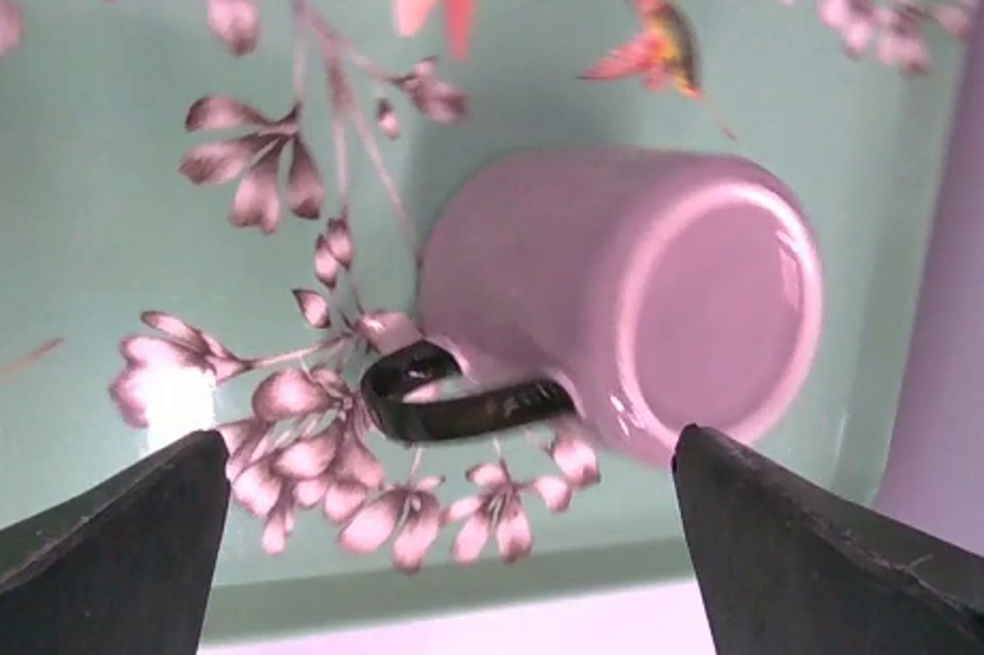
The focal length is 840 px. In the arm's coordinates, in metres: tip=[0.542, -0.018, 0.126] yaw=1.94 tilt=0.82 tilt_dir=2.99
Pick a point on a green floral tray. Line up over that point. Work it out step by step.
Green floral tray: at (20, 261)
Spot straight below the gripper: (272, 341)
Error right in the image: about -0.064 m
Error up in the image: about 0.027 m
Image right, in the arm's axes = (cos(yaw), sin(yaw)) = (cos(1.94), sin(1.94)) = (-0.361, 0.933)
Image up, in the arm's axes = (-sin(yaw), cos(yaw)) = (-0.933, -0.361)
Move = error right * image right + error up * image up = -0.064 * (-0.361, 0.933) + 0.027 * (-0.933, -0.361) = (-0.002, -0.069) m
Goal = tip + move = (0.542, -0.018) + (-0.002, -0.069) = (0.540, -0.087) m
Distance to move = sqrt((-0.002)^2 + (-0.069)^2) = 0.069 m
Lined up to begin with (within 0.02 m)? 0.069 >= 0.02, so no
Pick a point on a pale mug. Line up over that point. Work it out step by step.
Pale mug: at (628, 293)
Spot straight below the gripper: (272, 341)
Error right in the image: about 0.060 m
Error up in the image: about 0.021 m
Image right, in the arm's axes = (cos(yaw), sin(yaw)) = (cos(1.94), sin(1.94)) = (-0.361, 0.933)
Image up, in the arm's axes = (-sin(yaw), cos(yaw)) = (-0.933, -0.361)
Move = error right * image right + error up * image up = 0.060 * (-0.361, 0.933) + 0.021 * (-0.933, -0.361) = (-0.041, 0.048) m
Goal = tip + move = (0.542, -0.018) + (-0.041, 0.048) = (0.501, 0.030) m
Distance to move = sqrt((-0.041)^2 + 0.048^2) = 0.063 m
Lined up to begin with (within 0.02 m)? 0.063 >= 0.02, so no
